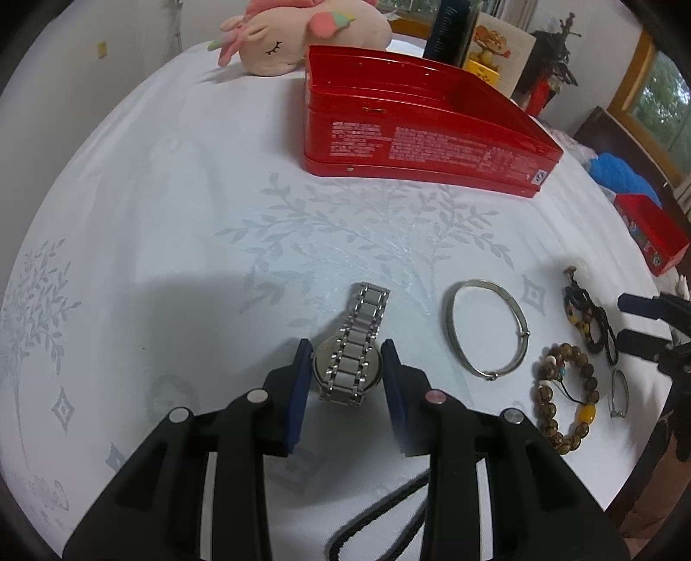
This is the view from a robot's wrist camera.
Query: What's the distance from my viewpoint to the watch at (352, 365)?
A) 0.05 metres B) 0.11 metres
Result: B
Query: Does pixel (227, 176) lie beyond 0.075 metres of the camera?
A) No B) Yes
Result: B
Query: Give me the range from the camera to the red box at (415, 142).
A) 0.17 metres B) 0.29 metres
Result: A
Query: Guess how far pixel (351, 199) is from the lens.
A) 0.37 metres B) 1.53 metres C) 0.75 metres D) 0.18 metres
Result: D
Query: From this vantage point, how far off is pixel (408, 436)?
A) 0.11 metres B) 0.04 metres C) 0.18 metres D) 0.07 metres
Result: D
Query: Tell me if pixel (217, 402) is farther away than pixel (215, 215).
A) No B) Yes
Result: A
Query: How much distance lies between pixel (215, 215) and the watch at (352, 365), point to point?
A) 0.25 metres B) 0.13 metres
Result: B
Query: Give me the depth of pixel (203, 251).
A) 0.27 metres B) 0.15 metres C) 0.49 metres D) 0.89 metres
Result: B
